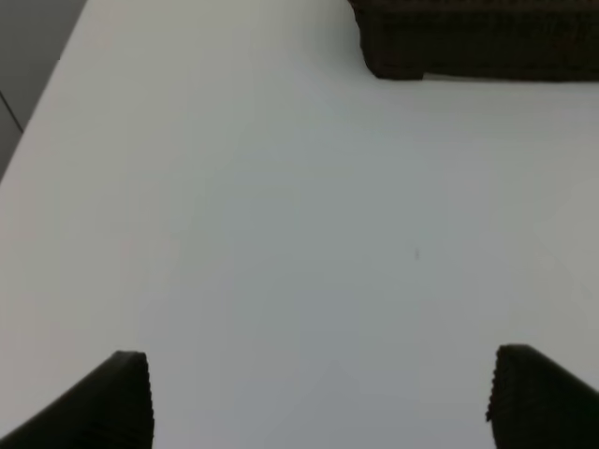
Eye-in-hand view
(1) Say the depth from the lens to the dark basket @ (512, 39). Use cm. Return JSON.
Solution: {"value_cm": 41.9}
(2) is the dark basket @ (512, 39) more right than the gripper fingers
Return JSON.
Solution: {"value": true}
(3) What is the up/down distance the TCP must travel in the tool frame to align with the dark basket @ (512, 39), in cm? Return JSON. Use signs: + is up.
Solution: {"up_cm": 3.8}
